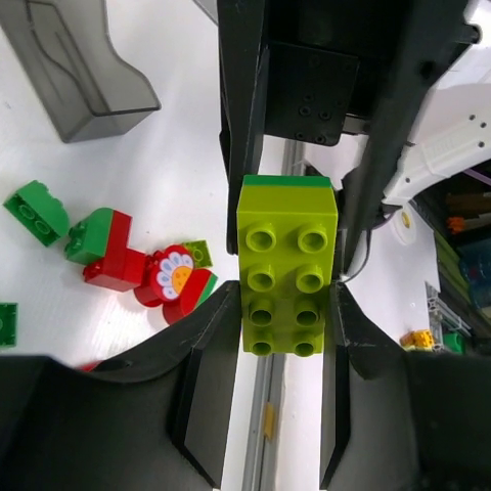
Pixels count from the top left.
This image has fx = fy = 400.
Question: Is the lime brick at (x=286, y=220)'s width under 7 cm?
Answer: Yep

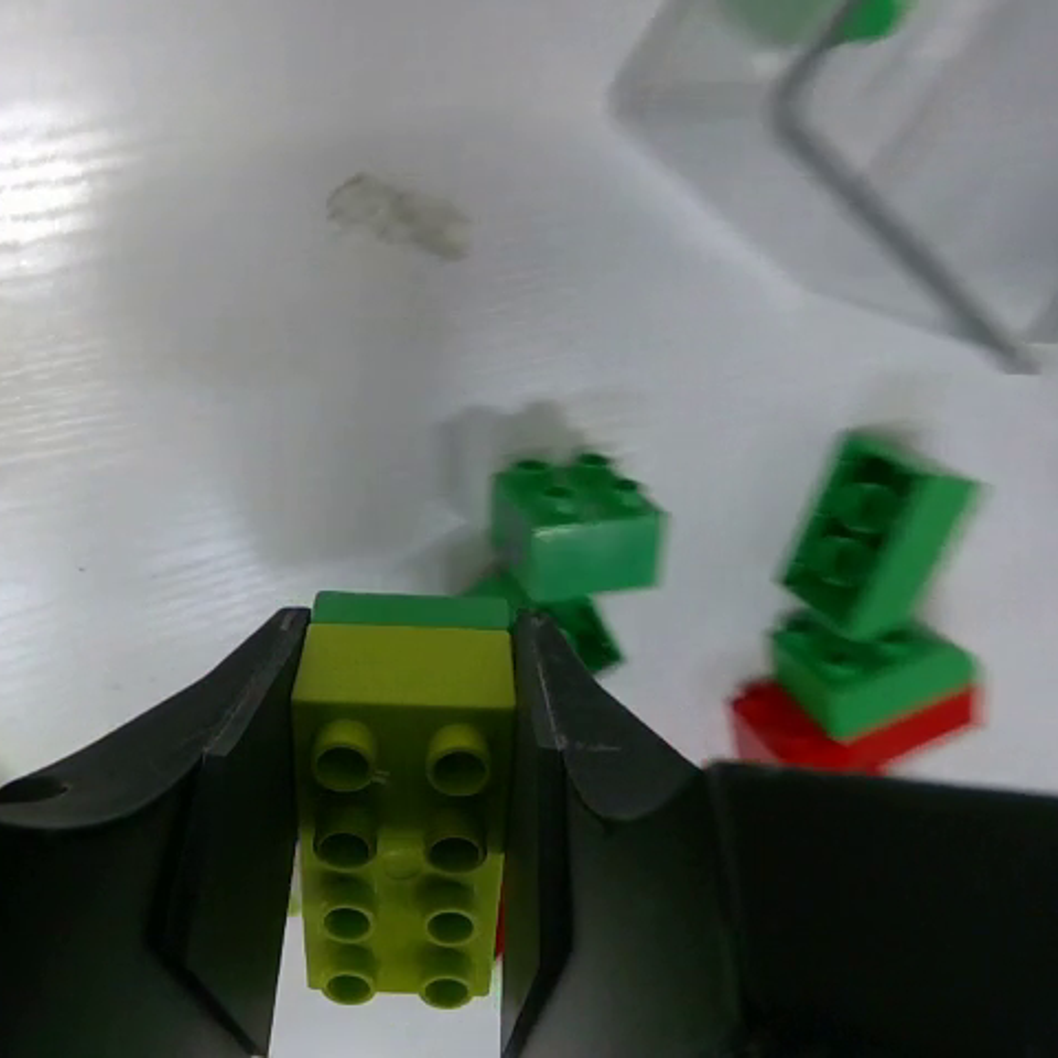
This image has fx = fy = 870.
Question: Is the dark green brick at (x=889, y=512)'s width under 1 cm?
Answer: Nope

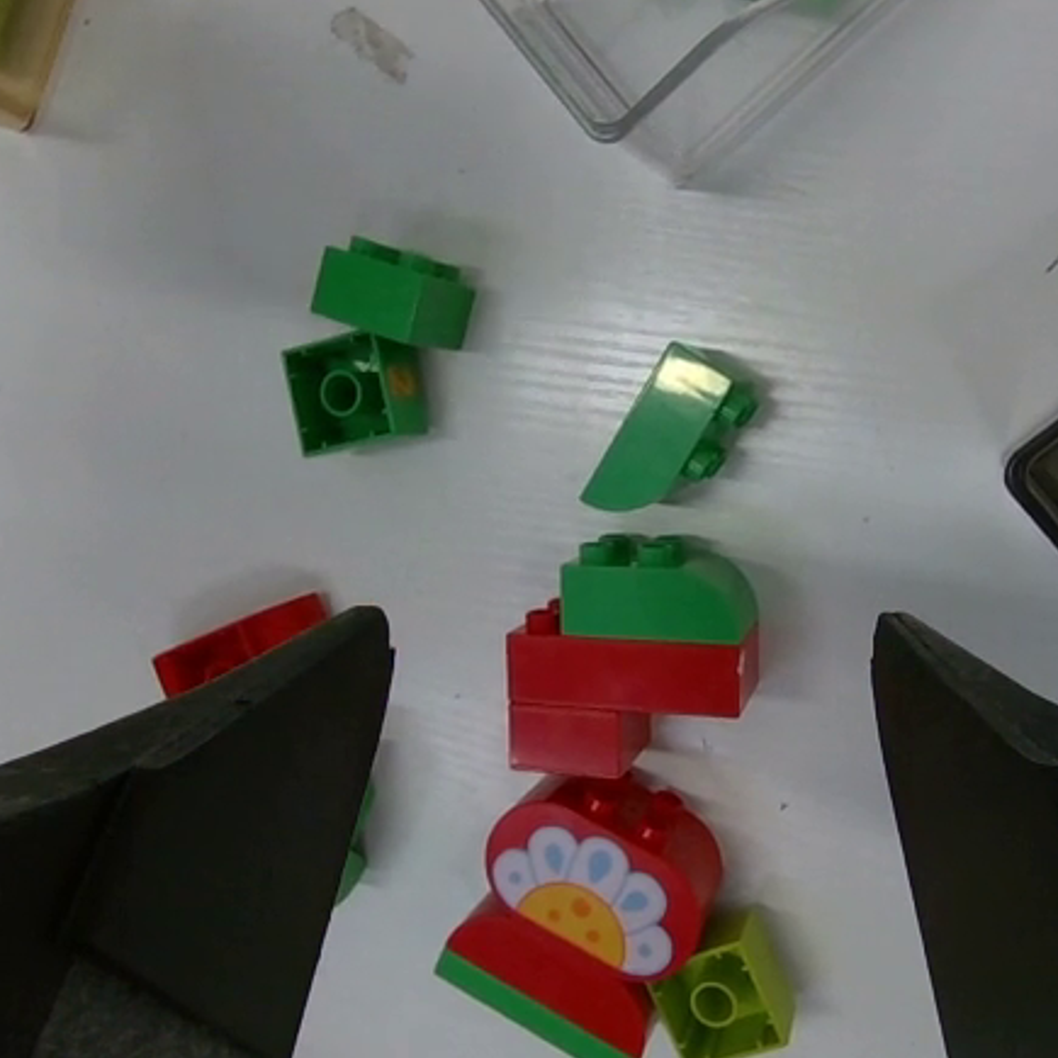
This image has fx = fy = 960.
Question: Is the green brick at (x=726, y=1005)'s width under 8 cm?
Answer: Yep

